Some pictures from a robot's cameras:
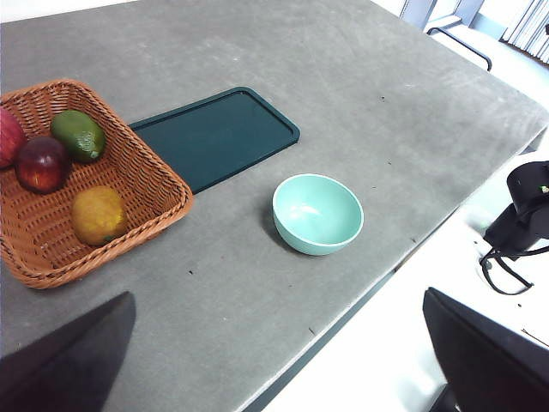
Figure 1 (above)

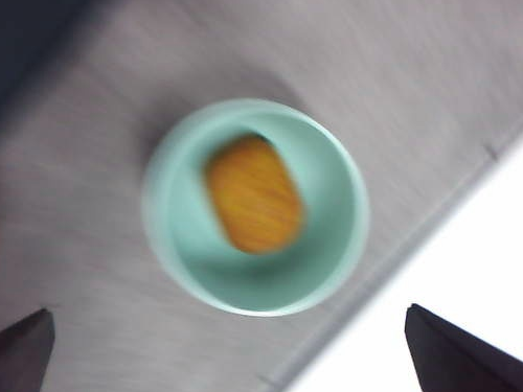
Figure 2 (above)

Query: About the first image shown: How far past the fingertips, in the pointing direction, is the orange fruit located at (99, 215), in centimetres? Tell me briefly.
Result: Close to 29.1 cm.
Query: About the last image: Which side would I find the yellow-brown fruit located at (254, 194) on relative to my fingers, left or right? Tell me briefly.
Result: right
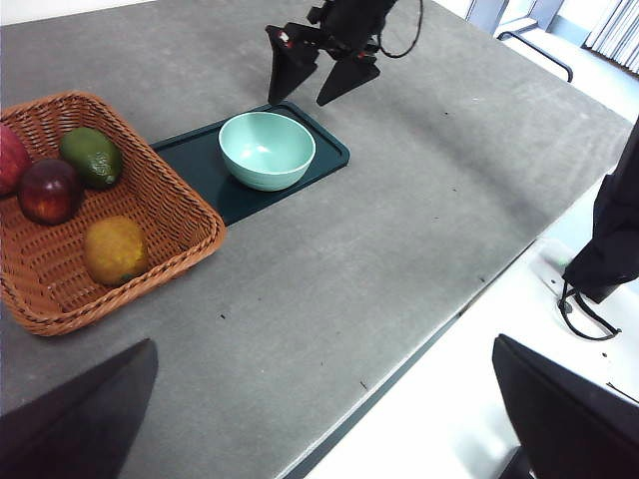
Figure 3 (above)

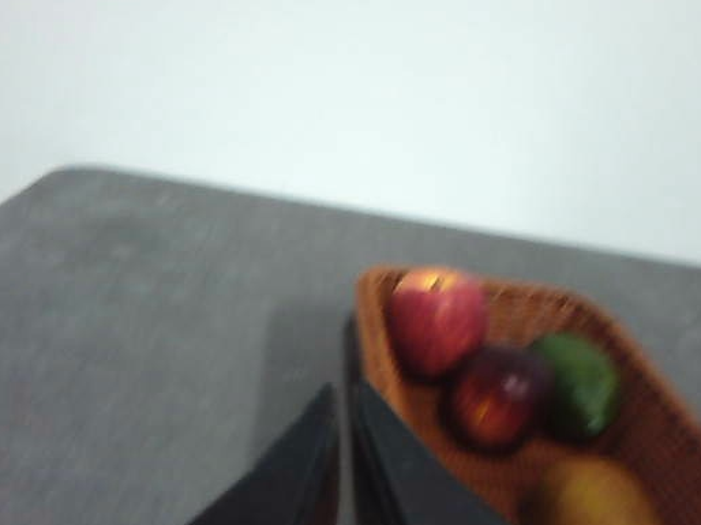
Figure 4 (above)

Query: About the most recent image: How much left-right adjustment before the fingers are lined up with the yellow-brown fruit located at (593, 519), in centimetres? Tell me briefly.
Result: Just about 10.9 cm to the right.
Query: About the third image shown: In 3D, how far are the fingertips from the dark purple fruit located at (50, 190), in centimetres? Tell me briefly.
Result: Estimated at 43.4 cm.
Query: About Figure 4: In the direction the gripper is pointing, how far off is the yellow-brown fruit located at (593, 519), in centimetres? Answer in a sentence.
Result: That'd be 11.3 cm.
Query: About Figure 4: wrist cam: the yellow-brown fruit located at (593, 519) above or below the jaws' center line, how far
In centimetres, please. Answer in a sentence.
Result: Move 13.8 cm down.
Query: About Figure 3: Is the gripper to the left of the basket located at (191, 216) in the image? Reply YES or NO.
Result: NO.
